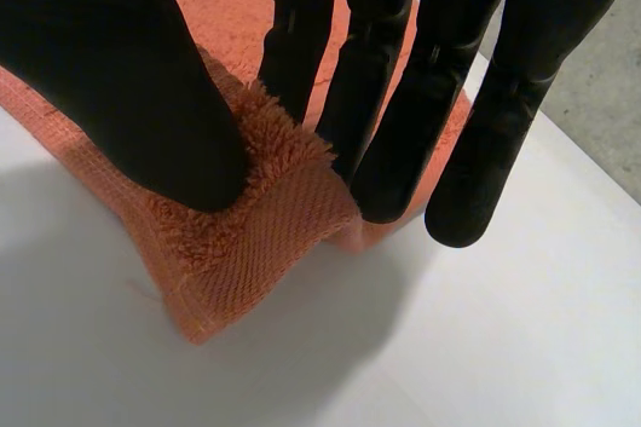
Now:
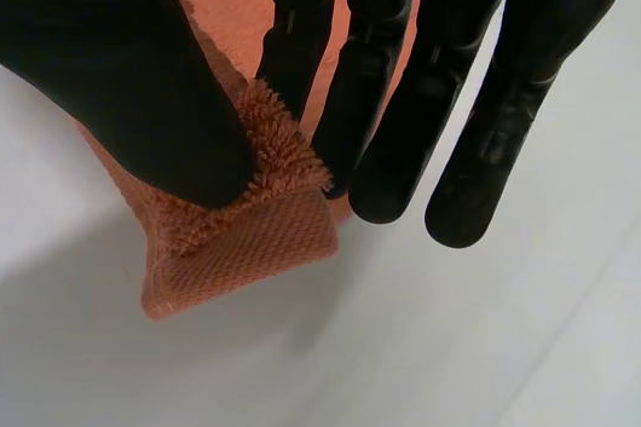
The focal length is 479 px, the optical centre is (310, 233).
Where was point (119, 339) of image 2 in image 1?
out of view
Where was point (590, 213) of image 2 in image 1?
[594, 345]
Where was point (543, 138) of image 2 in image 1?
[496, 238]
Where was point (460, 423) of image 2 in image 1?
out of view
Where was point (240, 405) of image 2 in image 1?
out of view
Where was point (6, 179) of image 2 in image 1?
out of view
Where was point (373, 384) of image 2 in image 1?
out of view
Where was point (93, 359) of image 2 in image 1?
out of view
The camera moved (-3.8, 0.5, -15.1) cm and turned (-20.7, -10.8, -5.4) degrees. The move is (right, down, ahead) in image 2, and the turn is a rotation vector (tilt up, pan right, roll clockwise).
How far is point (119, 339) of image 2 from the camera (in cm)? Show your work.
Match in image 1: out of view, so can't triangulate
Depth ≈ 18.1 cm
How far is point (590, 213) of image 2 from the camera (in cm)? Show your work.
Match in image 1: (594, 345)
Lens distortion: small
With the camera's turn undone = (594, 345) rotated by (20.7, 10.8, 5.4) degrees = (716, 206)
Disparity in x = 716 - 590 = 126 px
Pixels from centre = 716 - 310 = 406 px
Depth = (focal length * move right - pixels from centre * move ahead) / disparity = (479 * (-3.8) - 406 * (-15.1)) / 126 = (-1820.2 - (-6130.6)) / 126 = 4310.4 / 126 = 34.2 cm
